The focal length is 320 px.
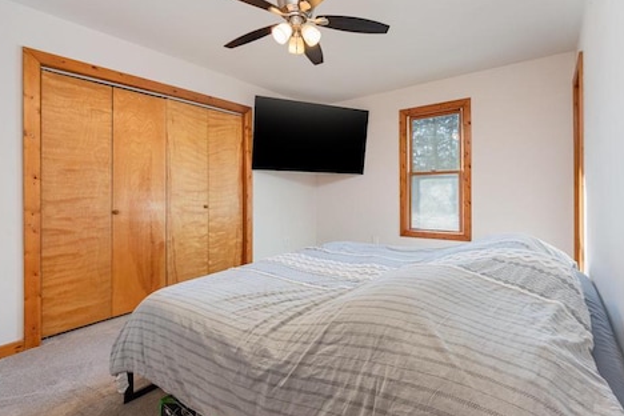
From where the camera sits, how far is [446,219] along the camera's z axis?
3819 millimetres

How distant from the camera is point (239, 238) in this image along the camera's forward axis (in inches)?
165

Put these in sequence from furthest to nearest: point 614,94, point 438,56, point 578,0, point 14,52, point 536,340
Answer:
point 438,56, point 14,52, point 578,0, point 614,94, point 536,340

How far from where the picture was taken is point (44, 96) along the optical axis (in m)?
2.78

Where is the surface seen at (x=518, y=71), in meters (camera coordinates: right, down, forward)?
(2.21, -1.45, 3.18)

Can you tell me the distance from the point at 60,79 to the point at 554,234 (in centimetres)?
471

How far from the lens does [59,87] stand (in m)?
2.85

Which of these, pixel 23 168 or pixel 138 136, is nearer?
pixel 23 168

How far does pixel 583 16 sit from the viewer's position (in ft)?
7.15

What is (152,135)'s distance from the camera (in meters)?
3.39

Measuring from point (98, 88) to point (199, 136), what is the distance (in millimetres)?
981

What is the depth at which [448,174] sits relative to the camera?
3.77 m

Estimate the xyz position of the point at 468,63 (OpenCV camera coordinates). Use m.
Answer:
(1.68, -1.54, 3.22)

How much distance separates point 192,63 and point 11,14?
139cm

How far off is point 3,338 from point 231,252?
2016 millimetres

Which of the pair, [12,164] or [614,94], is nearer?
[614,94]

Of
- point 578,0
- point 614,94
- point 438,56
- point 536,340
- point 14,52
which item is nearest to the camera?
point 536,340

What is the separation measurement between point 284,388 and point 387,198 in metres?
3.47

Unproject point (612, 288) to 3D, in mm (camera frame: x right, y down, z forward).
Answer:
(1363, 364, 1320)

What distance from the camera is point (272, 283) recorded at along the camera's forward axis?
5.77 feet

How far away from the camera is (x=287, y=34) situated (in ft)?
6.14

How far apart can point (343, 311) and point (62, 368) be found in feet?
7.41

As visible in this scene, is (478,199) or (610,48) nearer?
(610,48)
